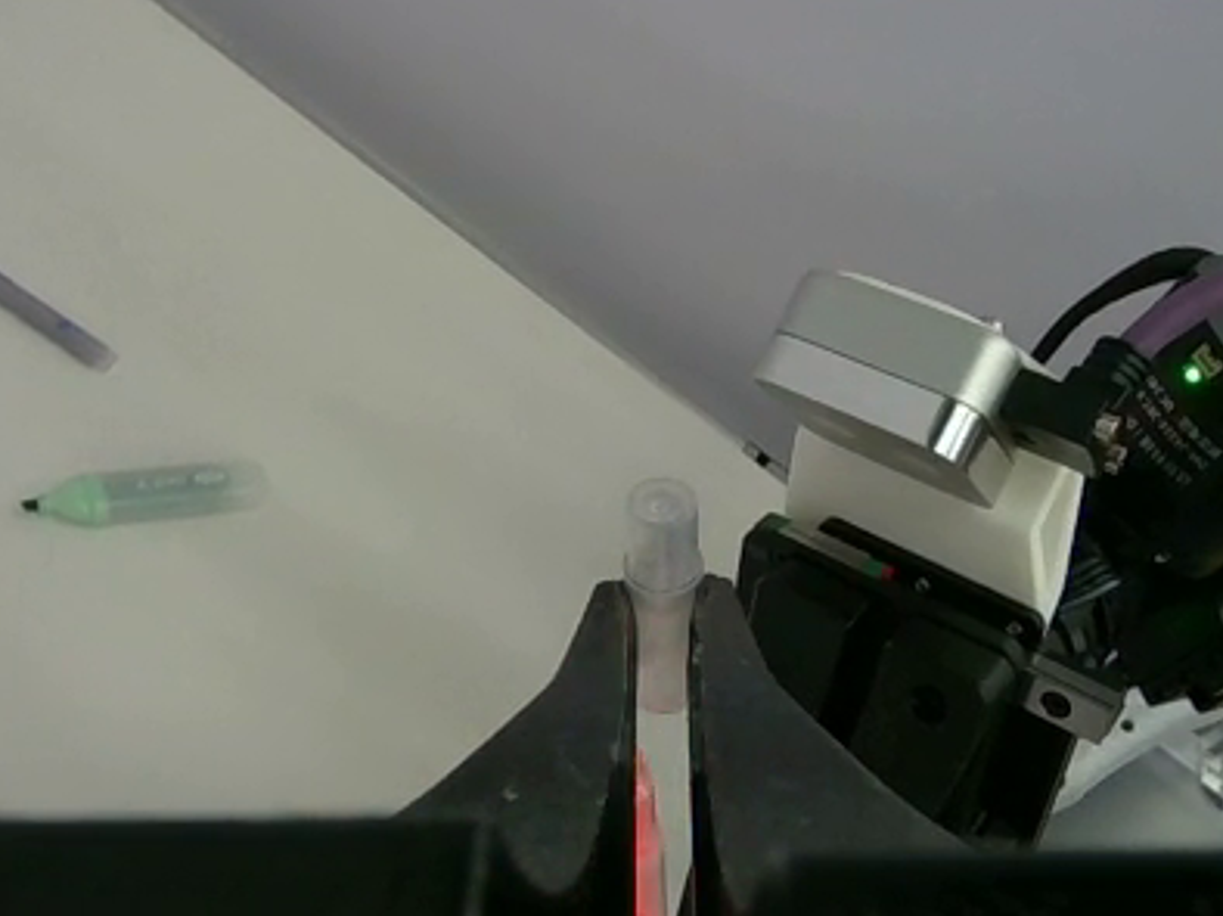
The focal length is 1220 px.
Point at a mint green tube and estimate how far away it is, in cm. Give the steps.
Location: (103, 498)
Edge pixels: (23, 506), (264, 484)
Span in the image = sqrt((264 - 23)**2 + (506 - 484)**2) = 242 px
Real span ~ 10.4 cm
Distance = focal length * real span / span in the image = 1220 * 10.4 / 242 = 52.4 cm
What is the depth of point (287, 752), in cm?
50.5
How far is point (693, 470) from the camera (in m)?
0.75
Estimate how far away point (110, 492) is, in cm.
52.4
